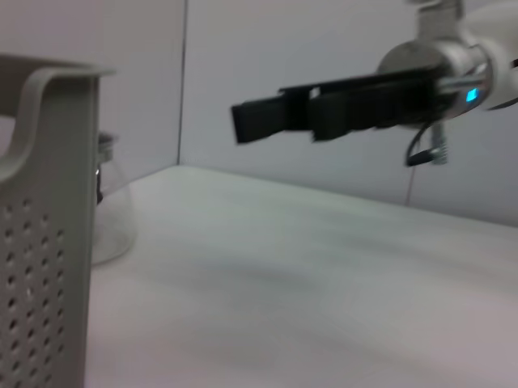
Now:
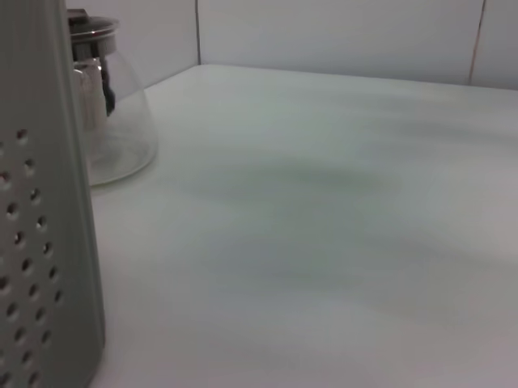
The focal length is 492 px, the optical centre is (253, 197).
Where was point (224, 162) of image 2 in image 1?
[191, 254]
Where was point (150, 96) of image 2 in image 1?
[133, 191]
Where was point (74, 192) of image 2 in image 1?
[83, 274]
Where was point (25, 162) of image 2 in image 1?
[59, 251]
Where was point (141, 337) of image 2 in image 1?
out of view
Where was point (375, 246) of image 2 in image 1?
[307, 337]
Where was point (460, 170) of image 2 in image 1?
[386, 279]
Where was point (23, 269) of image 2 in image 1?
[43, 326]
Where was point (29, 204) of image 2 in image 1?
[55, 281]
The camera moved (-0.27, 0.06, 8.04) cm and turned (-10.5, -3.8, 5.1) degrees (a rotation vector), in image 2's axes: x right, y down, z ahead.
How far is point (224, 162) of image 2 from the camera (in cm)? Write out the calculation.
Match in image 1: (191, 254)
Lens distortion: small
Without the rotation = (191, 254) rotated by (10.5, 3.8, -5.1) degrees = (225, 167)
Parallax in y = 167 − 162 = 5 px, too small to triangulate
Estimated depth ≈ 43.6 cm
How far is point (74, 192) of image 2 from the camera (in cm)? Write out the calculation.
Match in image 1: (83, 274)
Lens distortion: small
Without the rotation = (83, 274) rotated by (10.5, 3.8, -5.1) degrees = (124, 196)
Parallax in x = 124 − 74 = 50 px
Pixels from centre = 124 − 253 = -129 px
Depth = (focal length × move right − pixels from centre × move ahead) / parallax = (492 × (-0.27) − (-129) × 8.04) / 50 = (-132.84 − (-1037.16)) / 50 = 904.32 / 50 = 18.1 cm
